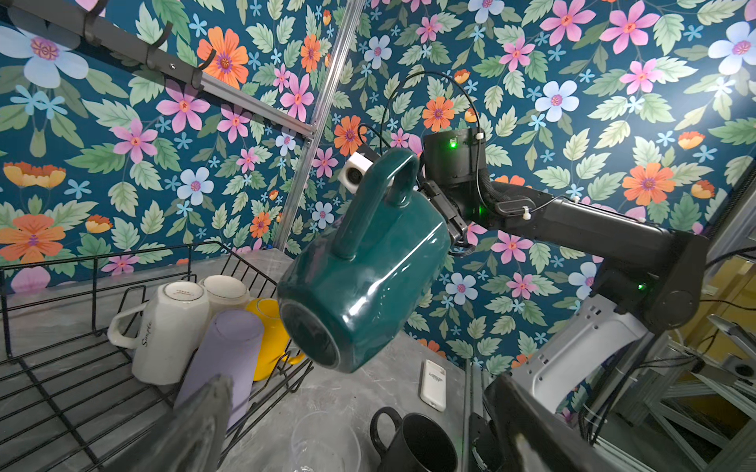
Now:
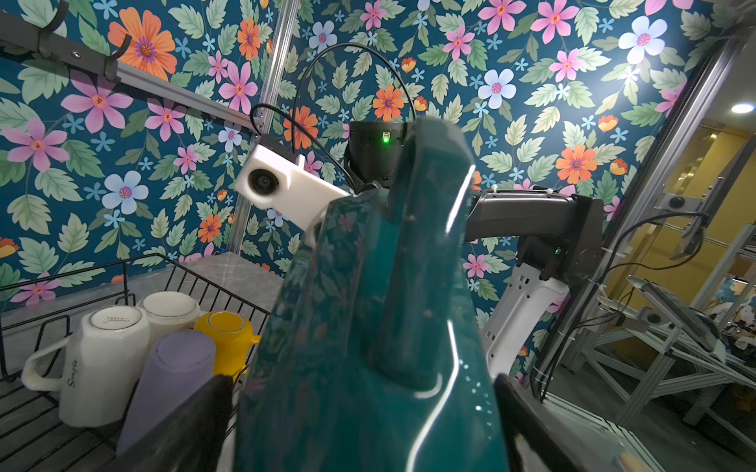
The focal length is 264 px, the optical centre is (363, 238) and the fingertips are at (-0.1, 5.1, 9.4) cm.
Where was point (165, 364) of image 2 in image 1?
[222, 335]
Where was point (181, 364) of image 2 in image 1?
[235, 337]
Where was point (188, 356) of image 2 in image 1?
[241, 331]
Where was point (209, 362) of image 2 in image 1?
[257, 340]
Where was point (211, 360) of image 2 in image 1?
[258, 339]
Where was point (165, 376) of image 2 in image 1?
[221, 346]
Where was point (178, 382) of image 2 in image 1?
[231, 352]
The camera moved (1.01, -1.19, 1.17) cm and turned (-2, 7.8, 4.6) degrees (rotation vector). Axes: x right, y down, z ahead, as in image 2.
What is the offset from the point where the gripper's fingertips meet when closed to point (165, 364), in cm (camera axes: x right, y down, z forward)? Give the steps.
In image 1: (222, 335)
Lens distortion: small
With the camera's turn undone = (222, 335) rotated by (2, -7.8, -4.6) degrees = (183, 346)
Shift in x = 183 - 165 = 18 px
Pixels from centre = 183 - 363 = -180 px
Depth = (focal length * move right - pixels from centre * move ahead) / shift = (264 * 1.01 - (-180) * 1.17) / 18 = (266.64 - (-210.6)) / 18 = 477.24 / 18 = 26.5 cm
Right of the camera: about -19.7 cm
Down from the camera: about 11.8 cm
Offset = (right, down, depth) - fingertips = (-19.7, 11.8, 26.5) - (-0.1, 5.1, 9.4) = (-19.6, 6.7, 17.1) cm
Between the fingers? no
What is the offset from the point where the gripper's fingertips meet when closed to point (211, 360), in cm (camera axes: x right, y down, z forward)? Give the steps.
In image 1: (258, 339)
Lens distortion: small
With the camera's turn undone = (258, 339) rotated by (2, -7.8, -4.6) degrees = (224, 345)
Shift in y = 345 - 360 = -15 px
Pixels from centre = 345 - 238 = 107 px
Depth = (focal length * move down - pixels from centre * move ahead) / shift = (264 * (-1.19) - 107 * 1.17) / (-15) = (-314.16 - 125.19) / (-15) = -439.35 / (-15) = 29.3 cm
Right of the camera: about -16.8 cm
Down from the camera: about 12.6 cm
Offset = (right, down, depth) - fingertips = (-16.8, 12.6, 29.3) - (-0.1, 5.1, 9.4) = (-16.7, 7.5, 19.9) cm
Between the fingers? no
